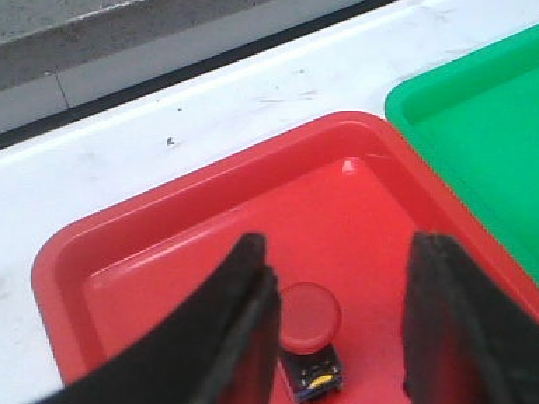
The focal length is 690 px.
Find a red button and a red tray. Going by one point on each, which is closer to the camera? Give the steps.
Red button: at (310, 310), depth ≈ 35.5 cm
Red tray: at (338, 194), depth ≈ 50.5 cm
Comparison: 35.5 < 50.5
Closer: red button
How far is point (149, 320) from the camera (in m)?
0.435
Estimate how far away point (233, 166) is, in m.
0.487
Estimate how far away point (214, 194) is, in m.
0.483
